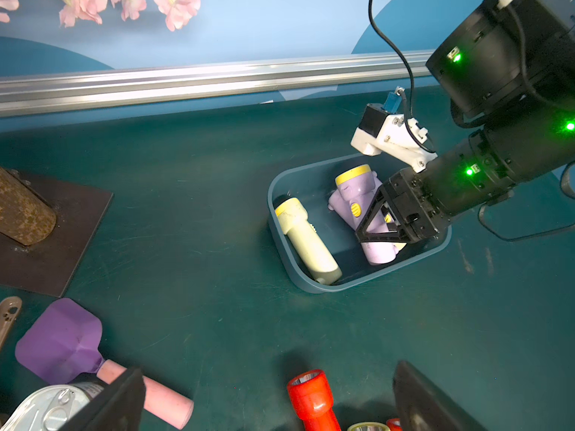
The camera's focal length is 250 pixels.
Question: If the pink handle slid steadily rightward across the picture while the pale green flashlight at (305, 240) stayed put, would their side-to-side gap shrink at first?
Answer: yes

Question: Which way, left or right in the camera's view, would the pale green flashlight at (305, 240) move if kicked on the side turned toward the pink handle?
Answer: right

Question: Pulling a blind down over this picture from the top, which disappears first: the pale green flashlight at (305, 240) or the pink handle?
Answer: the pale green flashlight

Question: Once the picture is rotated 180 degrees, which would have the smaller top-origin y pixel value, the pale green flashlight at (305, 240) or the pink handle?
Answer: the pink handle

